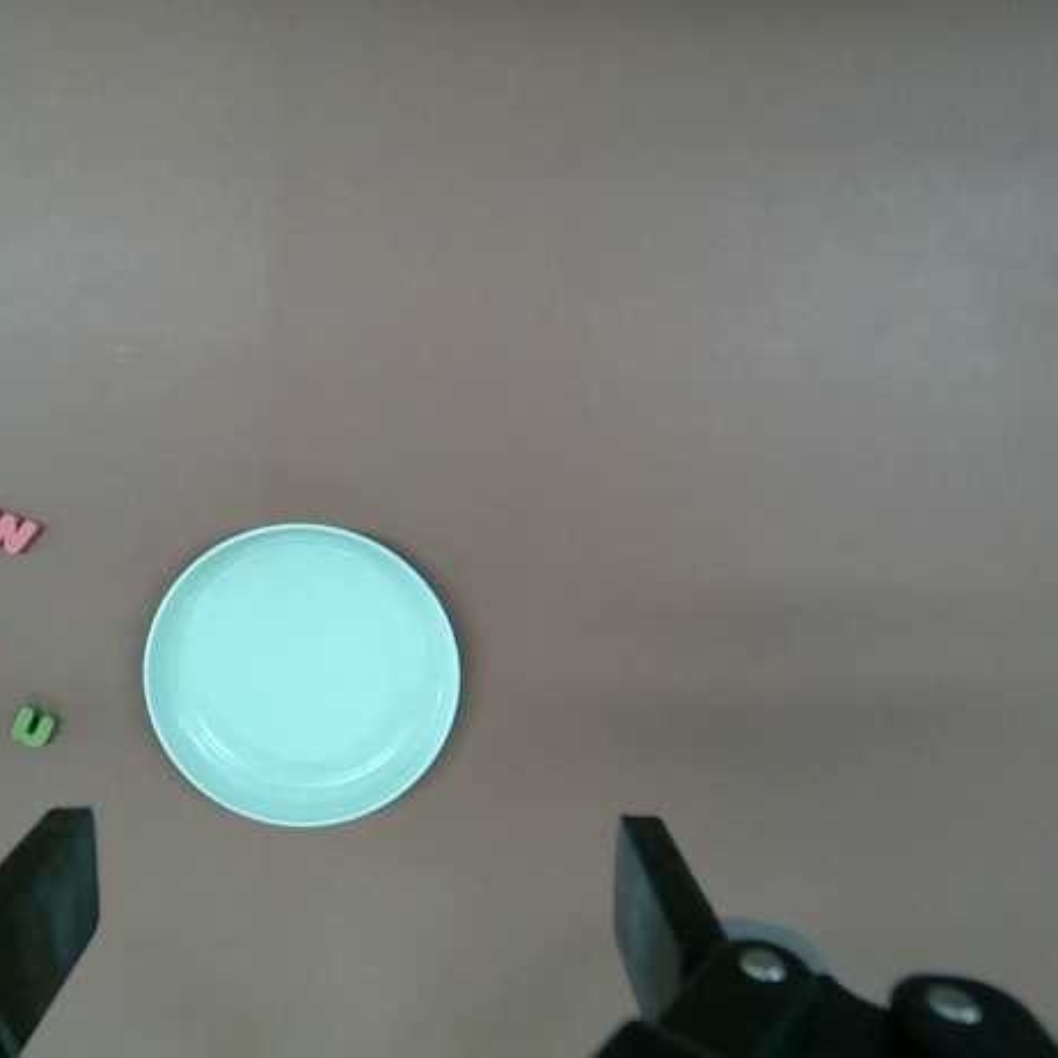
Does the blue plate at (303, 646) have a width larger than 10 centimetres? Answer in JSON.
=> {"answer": true}
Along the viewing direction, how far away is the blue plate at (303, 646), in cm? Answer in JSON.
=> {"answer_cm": 57.5}
